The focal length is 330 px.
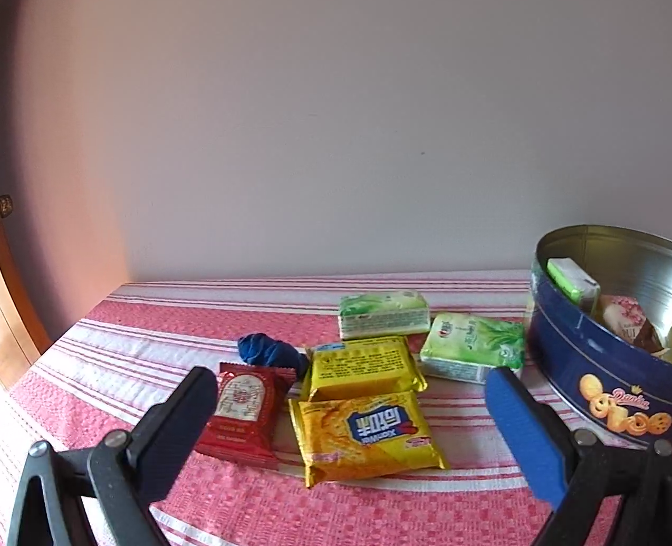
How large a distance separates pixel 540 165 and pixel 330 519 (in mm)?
373

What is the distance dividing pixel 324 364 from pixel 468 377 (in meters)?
0.10

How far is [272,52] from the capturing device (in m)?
0.29

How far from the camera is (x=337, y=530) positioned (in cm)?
12.3

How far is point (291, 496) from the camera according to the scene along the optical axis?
144 millimetres

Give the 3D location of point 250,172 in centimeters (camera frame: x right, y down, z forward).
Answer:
(-10.1, -11.7, 35.7)

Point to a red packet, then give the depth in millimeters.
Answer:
(243, 405), 177 millimeters

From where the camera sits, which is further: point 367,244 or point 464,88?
point 367,244

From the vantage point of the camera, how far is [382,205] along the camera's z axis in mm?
347

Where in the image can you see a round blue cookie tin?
(623, 392)

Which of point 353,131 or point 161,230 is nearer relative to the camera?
point 353,131

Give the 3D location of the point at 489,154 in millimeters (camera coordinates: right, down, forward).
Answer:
(162, -128, 300)

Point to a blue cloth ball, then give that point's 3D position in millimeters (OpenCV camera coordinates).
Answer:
[265, 352], at (-50, 55, 217)

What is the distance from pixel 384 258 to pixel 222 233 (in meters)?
0.21

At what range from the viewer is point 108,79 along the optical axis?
1.057 feet

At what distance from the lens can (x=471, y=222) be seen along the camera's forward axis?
33.7 cm

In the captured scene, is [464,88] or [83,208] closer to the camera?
[464,88]

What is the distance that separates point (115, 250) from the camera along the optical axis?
44.5 cm

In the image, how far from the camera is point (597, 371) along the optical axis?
0.14m

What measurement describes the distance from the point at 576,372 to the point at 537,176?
234mm
